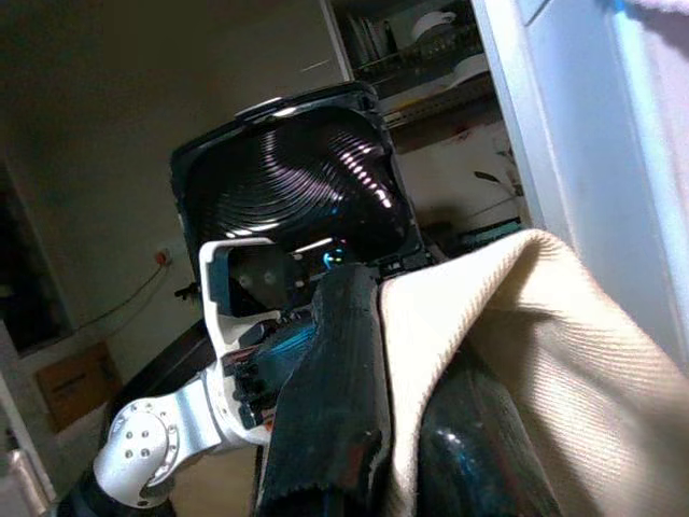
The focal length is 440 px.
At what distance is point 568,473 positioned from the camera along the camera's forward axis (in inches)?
3.10

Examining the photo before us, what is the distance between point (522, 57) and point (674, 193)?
200 mm

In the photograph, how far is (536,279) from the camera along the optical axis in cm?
7.0

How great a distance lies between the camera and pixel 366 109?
0.89m

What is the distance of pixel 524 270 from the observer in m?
0.07

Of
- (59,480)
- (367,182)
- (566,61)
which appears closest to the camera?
(566,61)

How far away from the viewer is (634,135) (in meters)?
0.25

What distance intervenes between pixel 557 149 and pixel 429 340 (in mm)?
375

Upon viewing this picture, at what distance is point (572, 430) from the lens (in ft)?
0.26

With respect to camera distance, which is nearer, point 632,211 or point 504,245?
point 504,245

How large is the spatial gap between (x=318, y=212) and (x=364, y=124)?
0.20 meters

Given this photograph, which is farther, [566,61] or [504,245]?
[566,61]

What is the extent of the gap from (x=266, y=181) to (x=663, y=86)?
2.462ft

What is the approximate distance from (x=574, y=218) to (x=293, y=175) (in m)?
0.61

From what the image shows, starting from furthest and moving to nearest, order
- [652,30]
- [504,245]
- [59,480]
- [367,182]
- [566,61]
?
[367,182], [59,480], [566,61], [652,30], [504,245]

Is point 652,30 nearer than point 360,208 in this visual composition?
Yes

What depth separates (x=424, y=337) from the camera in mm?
65

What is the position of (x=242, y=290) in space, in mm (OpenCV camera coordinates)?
(-59, 22, 255)

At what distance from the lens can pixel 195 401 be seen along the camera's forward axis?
0.27m

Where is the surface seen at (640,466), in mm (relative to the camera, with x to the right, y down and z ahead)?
(51, 37, 74)

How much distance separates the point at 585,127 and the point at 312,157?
631 millimetres

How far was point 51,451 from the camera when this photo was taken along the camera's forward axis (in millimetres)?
642

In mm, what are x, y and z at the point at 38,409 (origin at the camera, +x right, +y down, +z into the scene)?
(-456, 235, 651)
